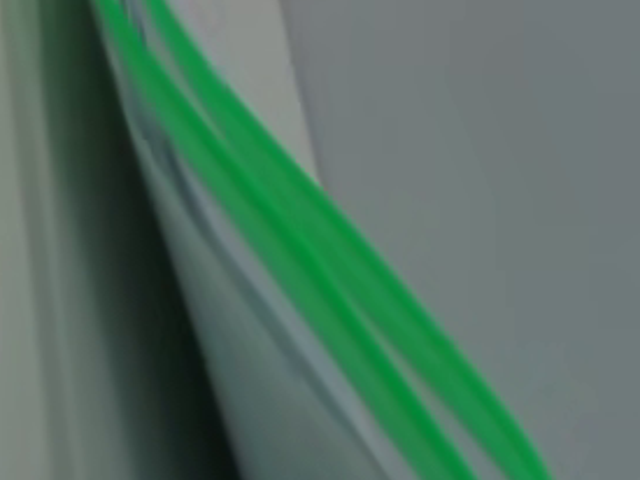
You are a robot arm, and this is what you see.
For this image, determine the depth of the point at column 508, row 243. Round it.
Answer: approx. 19 in
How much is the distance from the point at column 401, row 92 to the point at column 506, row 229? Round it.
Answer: approx. 3 in
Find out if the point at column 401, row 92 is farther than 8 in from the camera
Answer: yes
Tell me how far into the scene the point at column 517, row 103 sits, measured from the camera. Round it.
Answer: approx. 20 in
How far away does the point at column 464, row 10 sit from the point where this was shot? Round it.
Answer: approx. 21 in
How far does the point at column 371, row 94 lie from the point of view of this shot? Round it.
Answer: approx. 21 in
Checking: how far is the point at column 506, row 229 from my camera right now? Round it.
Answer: approx. 19 in
